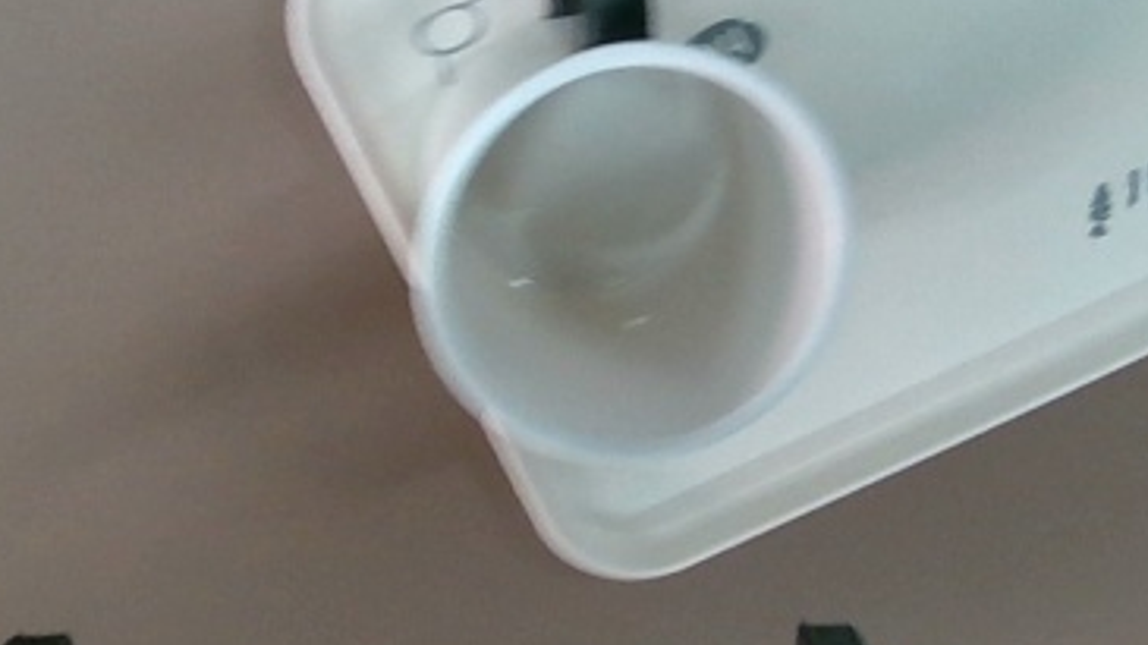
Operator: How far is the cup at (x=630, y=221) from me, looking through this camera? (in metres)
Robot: The z-distance from the camera to the cup at (x=630, y=221) is 0.352 m.
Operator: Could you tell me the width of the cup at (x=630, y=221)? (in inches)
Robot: For the cup at (x=630, y=221), the width is 3.8 in.
